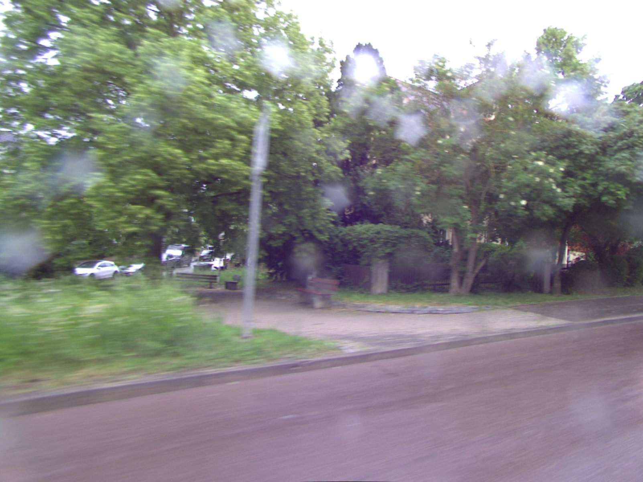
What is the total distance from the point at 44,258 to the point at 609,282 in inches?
994

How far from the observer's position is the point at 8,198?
37.5 feet

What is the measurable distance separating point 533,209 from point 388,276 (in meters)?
4.71

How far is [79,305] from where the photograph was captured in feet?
17.2

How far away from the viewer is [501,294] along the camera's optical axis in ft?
38.5

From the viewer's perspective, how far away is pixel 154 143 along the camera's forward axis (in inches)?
356

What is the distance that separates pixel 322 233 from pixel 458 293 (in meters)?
5.17

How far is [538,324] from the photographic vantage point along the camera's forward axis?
7.06 meters

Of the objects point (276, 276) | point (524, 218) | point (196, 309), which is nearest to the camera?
point (196, 309)

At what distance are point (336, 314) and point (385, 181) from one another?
365 centimetres

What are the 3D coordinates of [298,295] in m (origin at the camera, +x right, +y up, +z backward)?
(-0.65, -1.55, -11.76)

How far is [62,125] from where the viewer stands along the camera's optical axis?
39.0 ft

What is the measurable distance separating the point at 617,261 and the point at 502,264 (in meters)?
6.72

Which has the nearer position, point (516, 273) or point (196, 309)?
point (196, 309)

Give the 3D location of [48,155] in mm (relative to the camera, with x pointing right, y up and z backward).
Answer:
(-7084, 2133, -10890)

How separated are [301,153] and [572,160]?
838 cm

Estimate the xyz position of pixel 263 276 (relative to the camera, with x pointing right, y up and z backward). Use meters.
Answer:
(-3.47, -2.10, -24.36)

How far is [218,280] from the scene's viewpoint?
23.6m

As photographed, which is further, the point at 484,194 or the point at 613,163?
the point at 484,194

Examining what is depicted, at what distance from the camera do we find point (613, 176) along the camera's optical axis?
9530mm

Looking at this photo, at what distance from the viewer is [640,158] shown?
30.3 feet

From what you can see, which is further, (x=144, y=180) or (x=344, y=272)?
(x=344, y=272)

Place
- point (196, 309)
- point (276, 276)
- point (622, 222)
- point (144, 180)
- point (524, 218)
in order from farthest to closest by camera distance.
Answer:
point (276, 276) → point (622, 222) → point (524, 218) → point (144, 180) → point (196, 309)
